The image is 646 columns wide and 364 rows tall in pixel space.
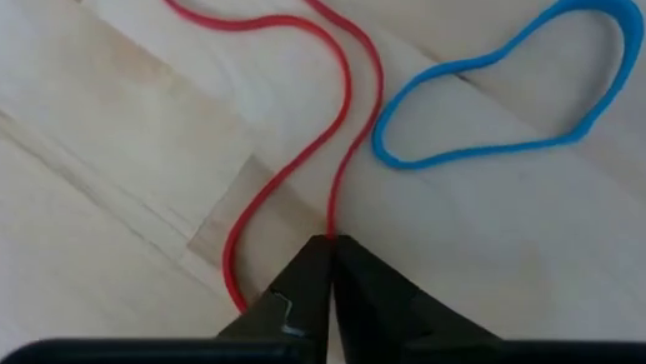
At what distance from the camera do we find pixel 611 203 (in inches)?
4.12

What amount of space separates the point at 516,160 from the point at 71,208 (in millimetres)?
115

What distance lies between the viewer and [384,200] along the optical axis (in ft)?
0.342

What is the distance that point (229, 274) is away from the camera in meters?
0.100

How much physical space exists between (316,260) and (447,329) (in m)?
0.034

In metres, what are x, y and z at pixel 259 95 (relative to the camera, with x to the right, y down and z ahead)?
(-0.017, -0.022, 0.105)

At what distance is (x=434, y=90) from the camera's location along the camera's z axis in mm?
107

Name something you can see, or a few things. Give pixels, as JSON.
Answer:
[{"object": "red rubber band", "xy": [331, 129]}, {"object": "blue rubber band", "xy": [510, 91]}]

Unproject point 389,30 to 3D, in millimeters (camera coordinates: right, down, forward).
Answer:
(17, -40, 108)

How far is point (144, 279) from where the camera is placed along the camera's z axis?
3.95 inches

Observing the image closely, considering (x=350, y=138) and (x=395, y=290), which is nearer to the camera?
(x=395, y=290)

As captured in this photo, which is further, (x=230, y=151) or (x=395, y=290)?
(x=230, y=151)

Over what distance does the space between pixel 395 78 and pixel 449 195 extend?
33 millimetres

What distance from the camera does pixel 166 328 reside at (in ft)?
0.325

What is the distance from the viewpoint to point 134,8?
0.106 metres

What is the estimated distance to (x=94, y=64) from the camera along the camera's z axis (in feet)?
0.343

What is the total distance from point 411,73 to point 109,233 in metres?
0.089
